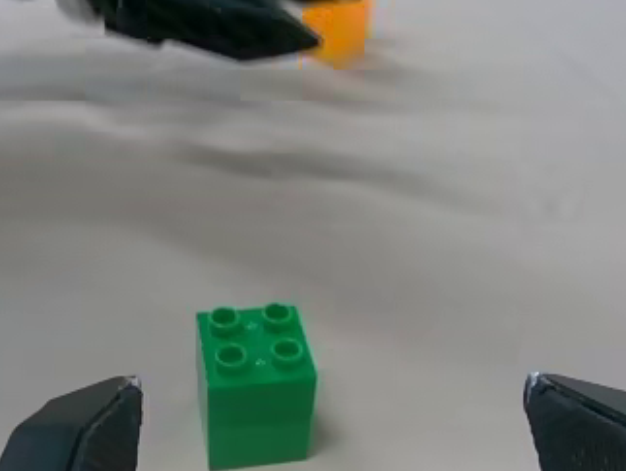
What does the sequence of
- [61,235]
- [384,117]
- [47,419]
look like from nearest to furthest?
1. [47,419]
2. [61,235]
3. [384,117]

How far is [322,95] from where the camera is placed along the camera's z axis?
0.412 metres

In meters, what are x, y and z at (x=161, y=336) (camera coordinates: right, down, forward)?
(-0.052, 0.035, 0.259)

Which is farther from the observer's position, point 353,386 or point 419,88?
point 419,88

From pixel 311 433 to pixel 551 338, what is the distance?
98mm

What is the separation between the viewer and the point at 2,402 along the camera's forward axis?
230mm

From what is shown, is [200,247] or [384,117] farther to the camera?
[384,117]

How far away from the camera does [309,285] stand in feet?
0.938

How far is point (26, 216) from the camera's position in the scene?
310 millimetres

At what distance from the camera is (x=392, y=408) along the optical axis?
0.794ft

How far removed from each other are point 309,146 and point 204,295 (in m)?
0.119

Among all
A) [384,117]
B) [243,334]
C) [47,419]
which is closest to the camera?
[47,419]

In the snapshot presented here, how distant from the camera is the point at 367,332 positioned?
0.880ft

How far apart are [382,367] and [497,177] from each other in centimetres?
14.4

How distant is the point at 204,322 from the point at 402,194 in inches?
6.05

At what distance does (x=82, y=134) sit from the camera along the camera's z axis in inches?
14.27

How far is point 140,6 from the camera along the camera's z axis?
0.994ft

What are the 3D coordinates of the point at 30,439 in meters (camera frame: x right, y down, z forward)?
(-0.029, 0.021, 0.075)

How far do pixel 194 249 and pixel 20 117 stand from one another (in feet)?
0.448

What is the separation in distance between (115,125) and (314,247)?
130 mm

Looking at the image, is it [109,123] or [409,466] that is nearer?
[409,466]

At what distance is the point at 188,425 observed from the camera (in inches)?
9.05

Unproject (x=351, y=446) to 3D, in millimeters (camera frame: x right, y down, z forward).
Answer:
(12, 64, 228)
